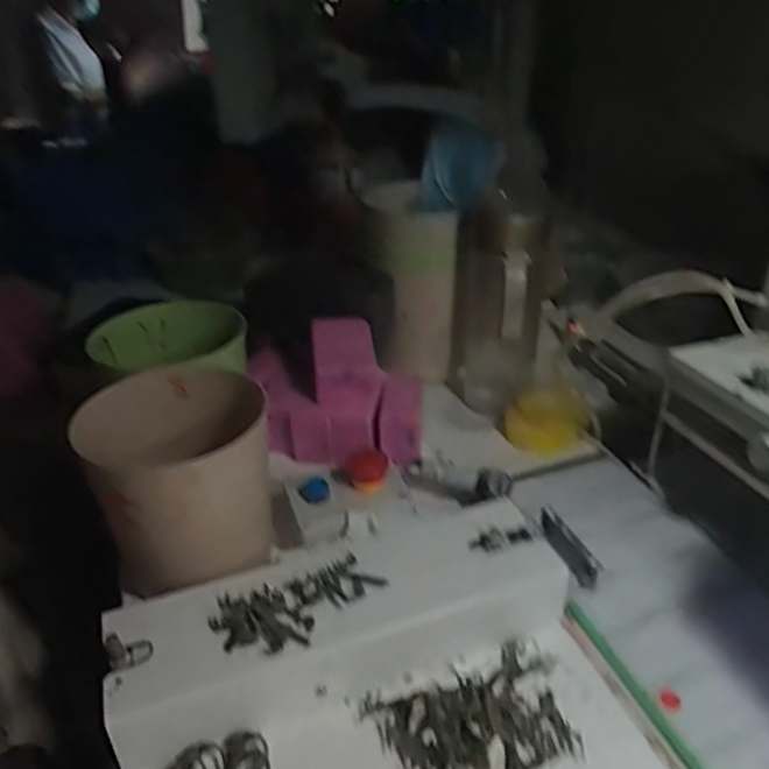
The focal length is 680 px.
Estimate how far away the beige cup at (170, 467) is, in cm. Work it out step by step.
Edges: (169, 367), (169, 591)
Real span ≈ 14.6 cm
Span in the image = 591 - 367 = 224 px
Distance from the camera = focal length × real span / span in the image = 680 × 14.6 / 224 = 44.3 cm
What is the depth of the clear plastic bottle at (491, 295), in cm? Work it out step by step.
Edges: (512, 171), (496, 419)
Real span ≈ 22.0 cm
Span in the image = √((512 - 496)² + (419 - 171)²) = 249 px
Distance from the camera = focal length × real span / span in the image = 680 × 22.0 / 249 = 60.1 cm
